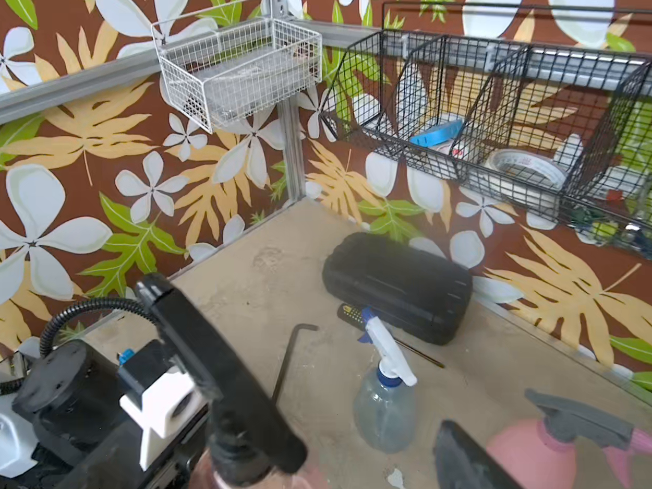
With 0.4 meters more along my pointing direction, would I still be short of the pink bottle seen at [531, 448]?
No.

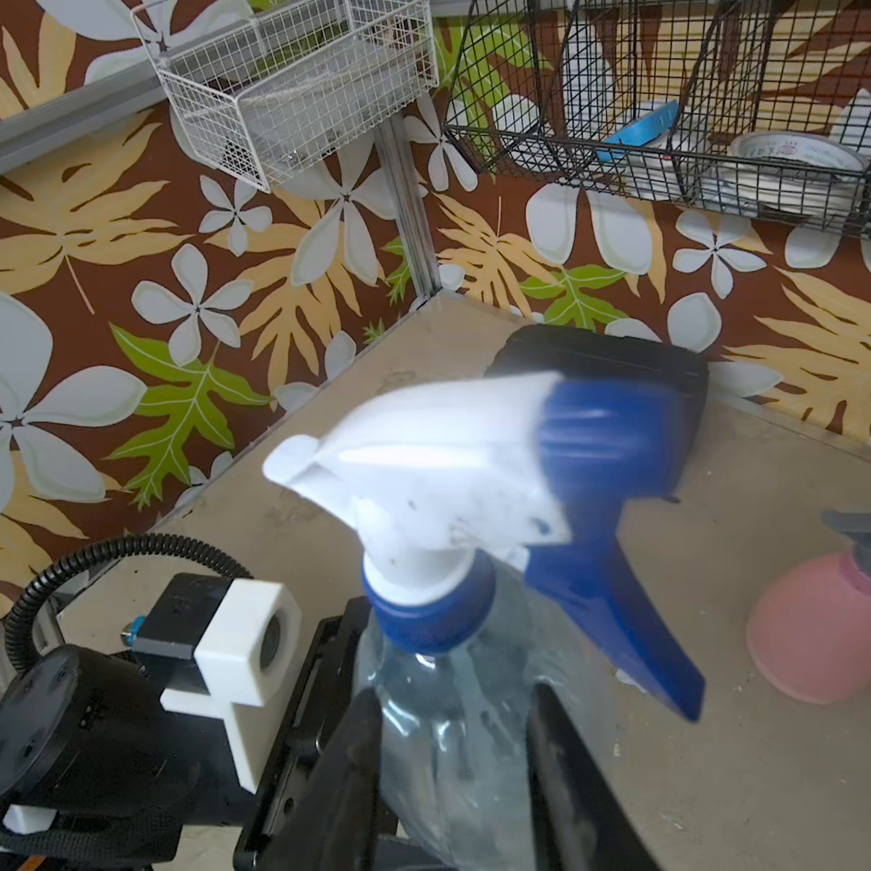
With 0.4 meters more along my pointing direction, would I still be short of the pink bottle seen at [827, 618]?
No.

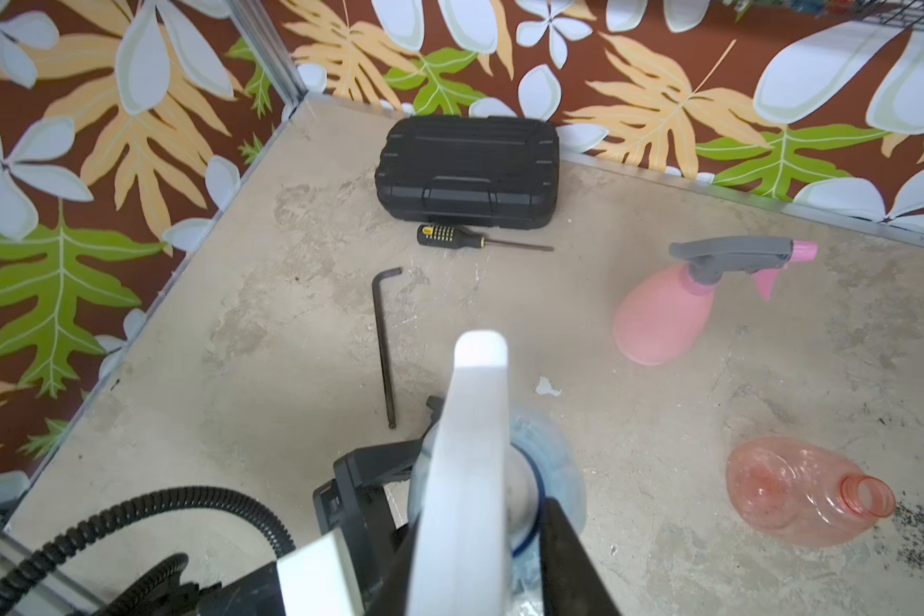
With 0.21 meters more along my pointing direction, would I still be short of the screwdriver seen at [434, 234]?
Yes.

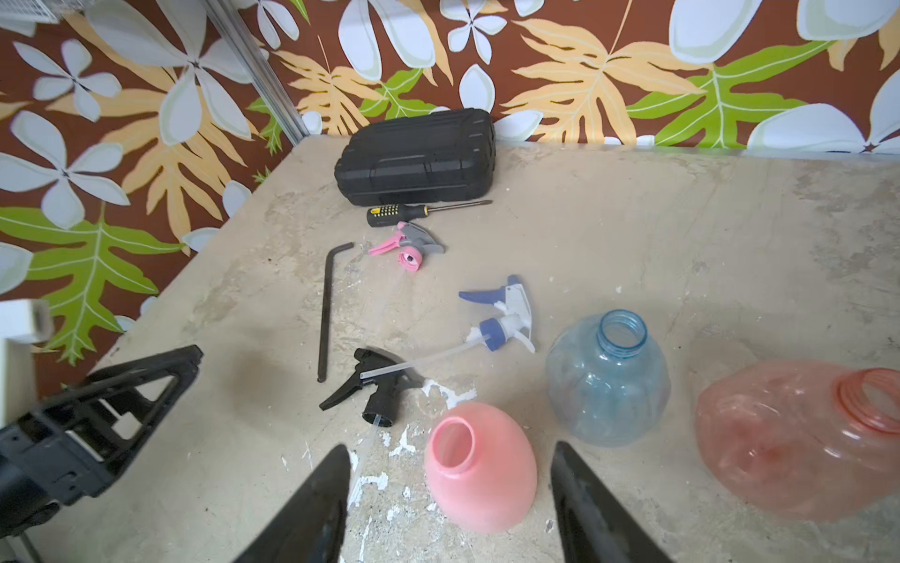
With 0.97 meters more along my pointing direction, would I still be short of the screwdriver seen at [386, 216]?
No.

